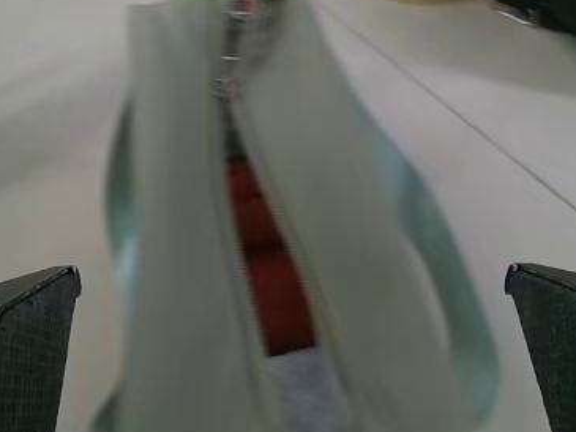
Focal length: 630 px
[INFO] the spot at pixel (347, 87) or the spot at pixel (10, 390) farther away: spot at pixel (347, 87)
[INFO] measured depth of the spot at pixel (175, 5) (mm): 251
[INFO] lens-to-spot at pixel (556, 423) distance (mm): 91
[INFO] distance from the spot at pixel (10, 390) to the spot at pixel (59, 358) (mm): 18
